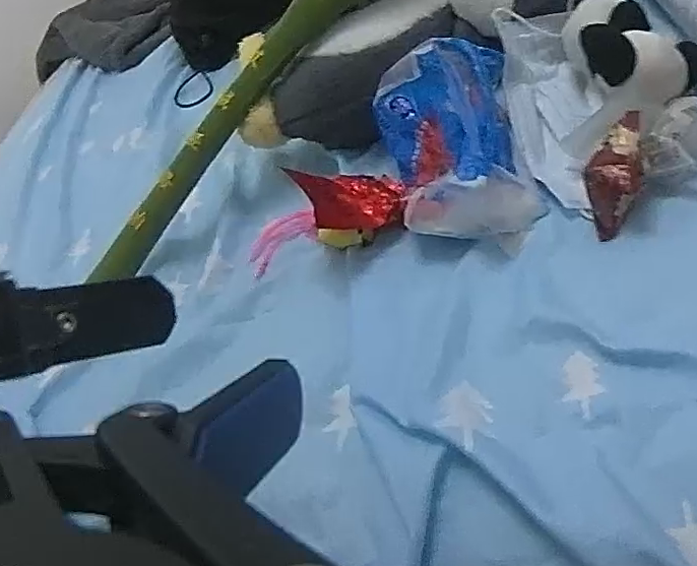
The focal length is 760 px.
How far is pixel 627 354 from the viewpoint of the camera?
334 millimetres

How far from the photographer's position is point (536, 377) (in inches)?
14.13

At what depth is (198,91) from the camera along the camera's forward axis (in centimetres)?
80.2

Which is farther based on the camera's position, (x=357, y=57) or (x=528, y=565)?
(x=357, y=57)

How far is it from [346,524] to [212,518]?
29.9 centimetres

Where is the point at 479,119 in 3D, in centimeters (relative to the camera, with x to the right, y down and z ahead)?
(7.6, -9.7, 43.3)

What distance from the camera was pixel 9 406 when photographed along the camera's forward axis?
54.0 centimetres

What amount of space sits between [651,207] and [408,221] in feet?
0.468

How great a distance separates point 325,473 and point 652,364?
0.174 metres

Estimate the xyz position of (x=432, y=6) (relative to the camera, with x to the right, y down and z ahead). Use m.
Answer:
(0.057, -0.204, 0.529)

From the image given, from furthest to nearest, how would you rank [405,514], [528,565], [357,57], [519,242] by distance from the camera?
[357,57] > [519,242] > [405,514] > [528,565]

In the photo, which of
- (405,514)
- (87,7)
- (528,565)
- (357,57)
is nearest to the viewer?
(528,565)

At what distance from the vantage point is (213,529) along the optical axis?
7.0 centimetres

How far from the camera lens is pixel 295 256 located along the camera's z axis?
52.1 centimetres

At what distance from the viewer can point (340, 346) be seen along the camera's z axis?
1.451ft

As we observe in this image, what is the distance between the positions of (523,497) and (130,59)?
33.66 inches

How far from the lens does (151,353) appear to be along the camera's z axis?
514 mm

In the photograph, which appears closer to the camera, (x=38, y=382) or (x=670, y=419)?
(x=670, y=419)

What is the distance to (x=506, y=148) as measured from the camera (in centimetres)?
43.5

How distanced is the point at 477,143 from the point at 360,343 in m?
0.133

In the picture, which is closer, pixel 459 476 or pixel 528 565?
pixel 528 565

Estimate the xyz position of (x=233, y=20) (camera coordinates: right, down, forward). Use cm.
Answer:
(-13.7, -28.4, 79.7)

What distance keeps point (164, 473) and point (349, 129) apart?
48.1 centimetres
